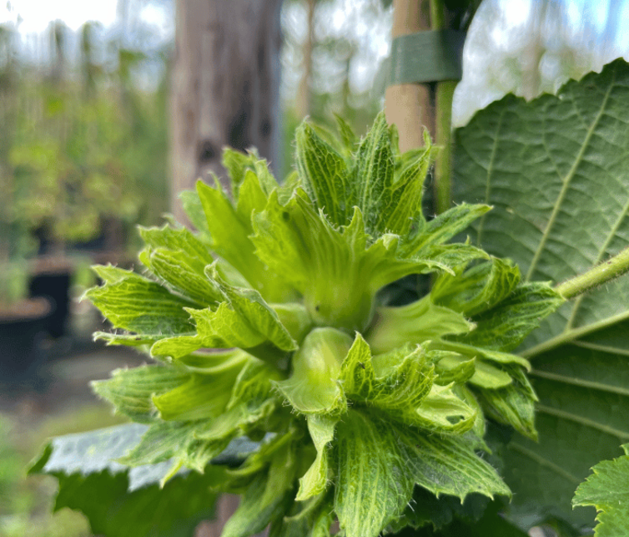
What's the camera's distance to the black plant pot at (57,296)?
(A) 616.1 cm
(B) 972.8 cm
(C) 247.1 cm
(D) 390.2 cm
Answer:
C
Measure the spot at (556,184) to the green plant tie at (427,57), straight line.
(A) 6.8 cm
(B) 3.5 cm
Answer:
A
Can you estimate how far the spot at (551,436) is from the black plant pot at (57,296)?
(A) 373.0 cm
(B) 153.5 cm
(C) 239.3 cm
(D) 581.3 cm
Answer:
C
Relative to the camera, is the spot at (556,184) nearer than the spot at (501,383)?
(A) No
(B) Yes
Answer:
A
